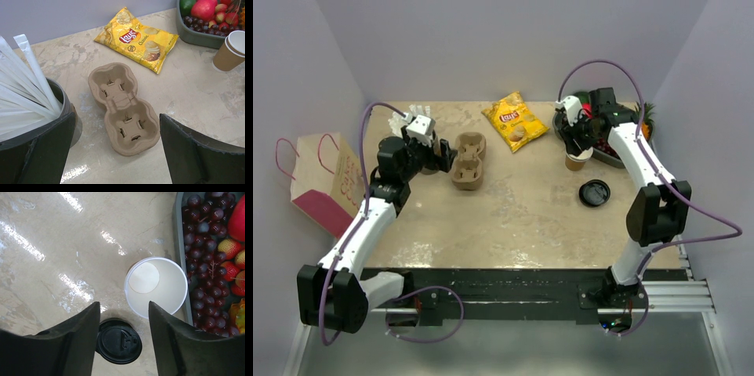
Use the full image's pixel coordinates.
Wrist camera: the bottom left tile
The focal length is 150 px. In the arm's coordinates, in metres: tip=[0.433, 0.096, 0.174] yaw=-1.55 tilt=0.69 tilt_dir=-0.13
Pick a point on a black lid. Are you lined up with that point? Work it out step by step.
Black lid: at (118, 341)
Where the gripper would land, going straight down: (115, 279)
Offset right in the picture ≈ 0.004 m
Offset up in the picture ≈ -0.128 m
Picture right, in the arm's axes = (cos(yaw), sin(yaw)) = (cos(-1.55), sin(-1.55)) = (0.021, -1.000)
Picture up, in the arm's axes = (-sin(yaw), cos(yaw)) = (1.000, 0.021)
Move = offset right * picture right + offset up * picture up = 0.004 * (0.021, -1.000) + (-0.128) * (1.000, 0.021) = (-0.128, -0.007) m
New position = tip + move = (0.433, 0.096) + (-0.128, -0.007) = (0.305, 0.089) m
Distance to move = sqrt((-0.128)^2 + (-0.007)^2) = 0.128 m
Lined up (within 0.02 m)? 0.128 >= 0.02, so no
